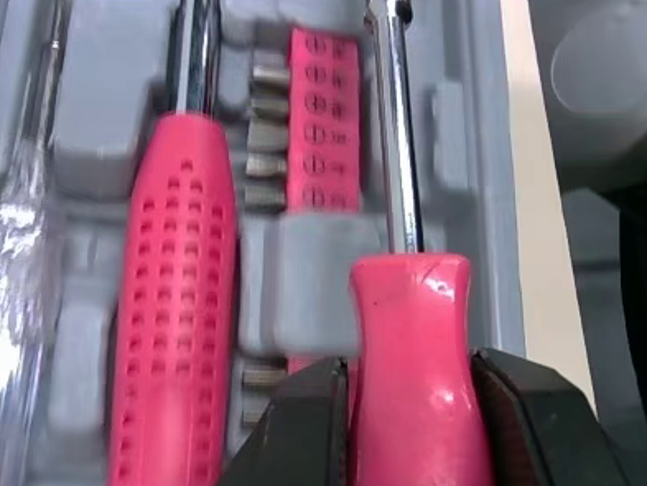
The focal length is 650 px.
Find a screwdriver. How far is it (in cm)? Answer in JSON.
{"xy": [178, 264], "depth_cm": 12.6}
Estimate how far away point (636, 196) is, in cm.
32.4
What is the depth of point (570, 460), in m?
0.066
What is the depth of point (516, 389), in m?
0.079
